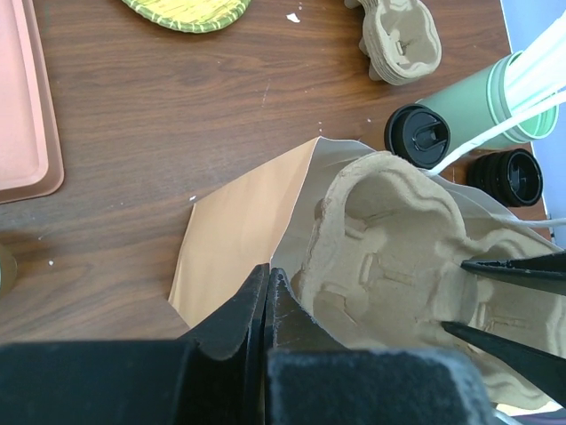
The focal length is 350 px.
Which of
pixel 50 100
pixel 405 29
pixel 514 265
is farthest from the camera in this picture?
pixel 405 29

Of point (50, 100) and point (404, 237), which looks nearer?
point (404, 237)

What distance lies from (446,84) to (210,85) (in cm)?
39.7

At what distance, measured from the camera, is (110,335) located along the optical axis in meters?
0.353

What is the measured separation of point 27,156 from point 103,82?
10.9 cm

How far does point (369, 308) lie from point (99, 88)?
13.67 inches

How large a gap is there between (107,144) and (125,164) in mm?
27

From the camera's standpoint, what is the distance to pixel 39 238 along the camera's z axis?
0.335m

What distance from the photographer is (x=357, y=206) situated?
0.632ft

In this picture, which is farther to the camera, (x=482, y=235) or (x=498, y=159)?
(x=498, y=159)

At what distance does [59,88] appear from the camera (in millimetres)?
351

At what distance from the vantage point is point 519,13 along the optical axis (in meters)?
0.682

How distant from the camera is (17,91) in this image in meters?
0.321

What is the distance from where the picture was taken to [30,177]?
30.4 cm

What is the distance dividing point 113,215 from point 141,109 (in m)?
0.119

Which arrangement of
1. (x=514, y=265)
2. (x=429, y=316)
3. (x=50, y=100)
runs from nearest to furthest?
1. (x=514, y=265)
2. (x=429, y=316)
3. (x=50, y=100)

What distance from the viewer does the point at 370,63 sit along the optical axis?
1.620 feet

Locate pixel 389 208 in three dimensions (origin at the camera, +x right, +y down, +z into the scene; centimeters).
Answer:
(5.8, -0.2, 18.8)

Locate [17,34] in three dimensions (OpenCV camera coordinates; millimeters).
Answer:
(-245, -164, 322)

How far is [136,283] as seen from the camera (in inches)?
14.41

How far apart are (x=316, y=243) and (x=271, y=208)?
38mm

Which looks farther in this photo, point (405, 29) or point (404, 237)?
point (405, 29)

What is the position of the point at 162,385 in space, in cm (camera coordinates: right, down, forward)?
(-1.1, 1.6, 3.1)
